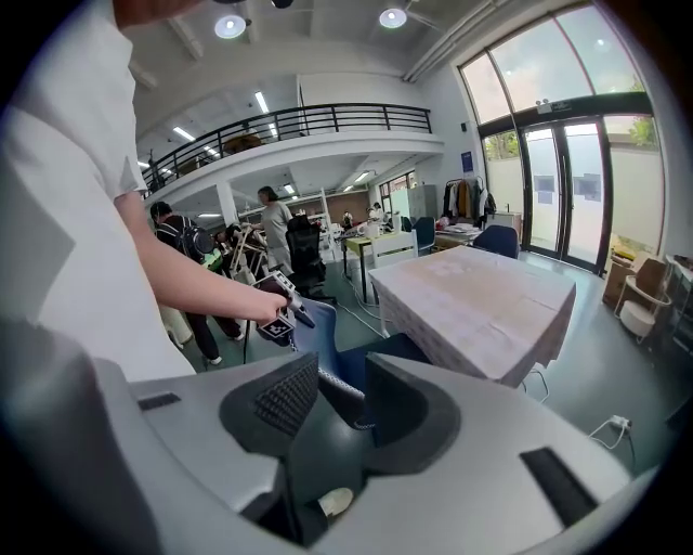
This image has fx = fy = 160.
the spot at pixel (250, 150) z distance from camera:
2512 mm
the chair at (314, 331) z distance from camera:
463 mm
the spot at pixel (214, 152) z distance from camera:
2703 mm
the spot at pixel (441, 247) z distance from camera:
3062 mm
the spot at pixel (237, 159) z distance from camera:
2523 mm
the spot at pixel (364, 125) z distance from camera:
2995 mm
